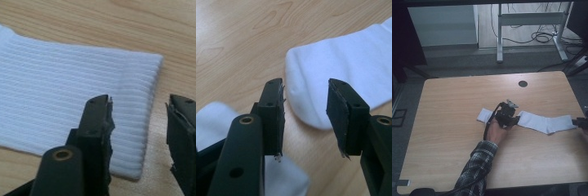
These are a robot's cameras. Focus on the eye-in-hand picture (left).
(1) From the camera's point of view, is point (x=181, y=128) more than 18 centimeters away?
Solution: No.
(2) how much deeper in the frame is point (x=86, y=20) than point (x=90, y=181)
Measure in centimetres. Reply in plain English.
Solution: Approximately 9.4 centimeters.
(3) Estimate how far point (x=94, y=128) lies from point (x=155, y=105) in the physical scene. Measure in centimetres. Reply in plain English.
Solution: It's about 7.1 centimeters.
(4) Which has the larger depth value, point (x=72, y=61) or point (x=100, y=186)? Reply in plain English.
Solution: Farther: point (x=72, y=61)
(5) Find the depth of point (x=155, y=105). Measure in centimetres. Reply in plain English.
Solution: The depth is 13.9 centimeters.
(6) Determine whether point (x=94, y=128) is positioned at a distance of less than 4 centimeters from the camera.
Solution: No.
(7) What's the distance between point (x=100, y=186) and point (x=86, y=20), in centimetres? Reply in plain English.
Solution: 12.4 centimeters or so.
